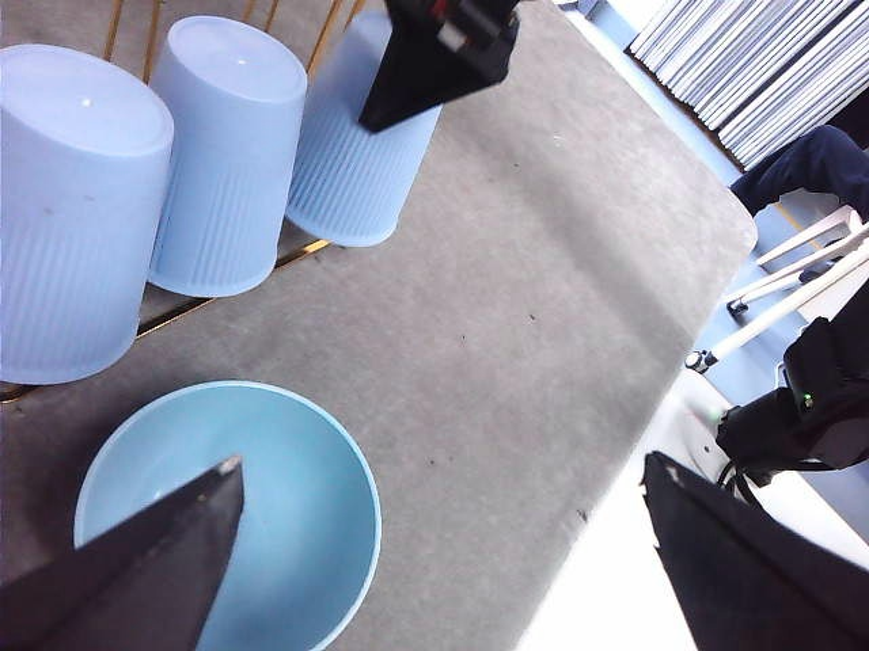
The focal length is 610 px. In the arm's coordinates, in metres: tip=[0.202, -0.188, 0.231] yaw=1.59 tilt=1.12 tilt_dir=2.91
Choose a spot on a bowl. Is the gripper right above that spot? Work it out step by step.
Bowl: at (360, 475)
Spot straight below the gripper: below the picture
Error right in the picture ≈ 0.032 m
Error up in the picture ≈ 0.078 m
Picture right, in the arm's axes = (cos(yaw), sin(yaw)) = (cos(1.59), sin(1.59)) = (-0.019, 1.000)
Picture up, in the arm's axes = (-sin(yaw), cos(yaw)) = (-1.000, -0.019)
Move = error right × picture right + error up × picture up = 0.032 × (-0.019, 1.000) + 0.078 × (-1.000, -0.019) = (-0.079, 0.031) m
Goal = tip + move = (0.202, -0.188) + (-0.079, 0.031) = (0.123, -0.157) m
Distance to move = √((-0.079)² + 0.031²) = 0.085 m
Lined up (within 0.02 m)? 0.085 ≥ 0.02, so no
